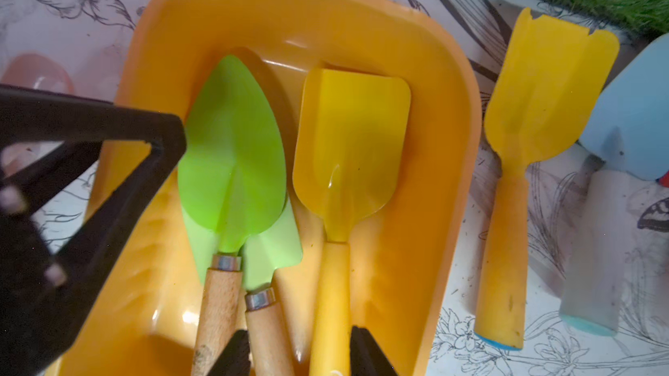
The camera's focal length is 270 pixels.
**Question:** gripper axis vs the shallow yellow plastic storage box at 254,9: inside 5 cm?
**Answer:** nope

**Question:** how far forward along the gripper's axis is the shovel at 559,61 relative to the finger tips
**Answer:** 139 mm

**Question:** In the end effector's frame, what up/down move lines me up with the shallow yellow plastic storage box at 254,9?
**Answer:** up 104 mm

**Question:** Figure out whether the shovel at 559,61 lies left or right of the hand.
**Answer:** right

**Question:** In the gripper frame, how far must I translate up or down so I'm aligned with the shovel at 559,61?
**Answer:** up 79 mm

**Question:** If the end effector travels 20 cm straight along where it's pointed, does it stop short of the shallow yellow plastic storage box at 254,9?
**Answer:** nope

